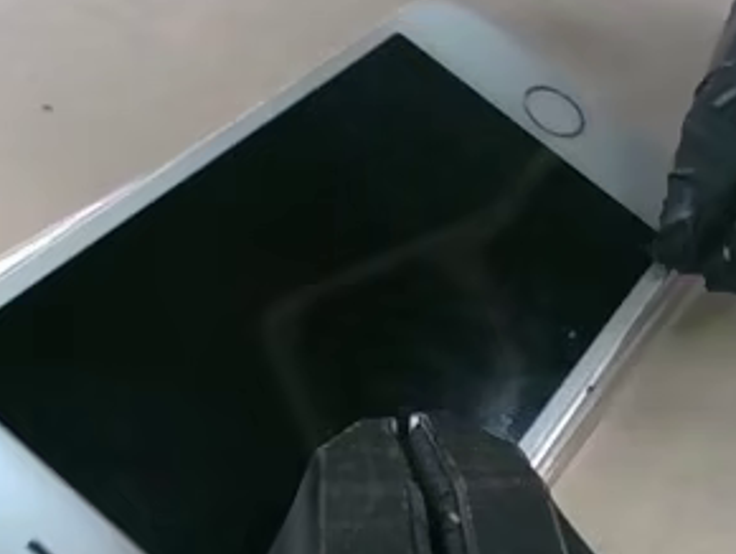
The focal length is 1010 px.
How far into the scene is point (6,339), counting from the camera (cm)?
Approximately 9.9 centimetres
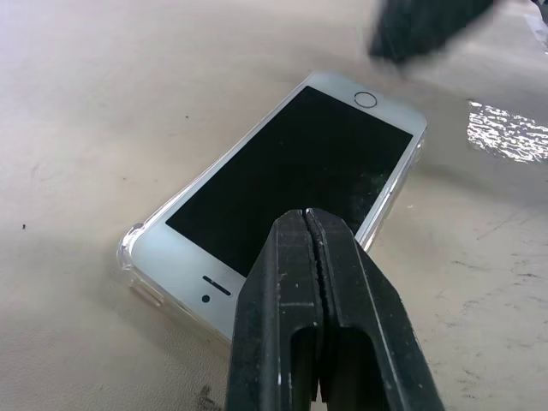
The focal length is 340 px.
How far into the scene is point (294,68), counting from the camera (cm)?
Approximately 17.2 centimetres
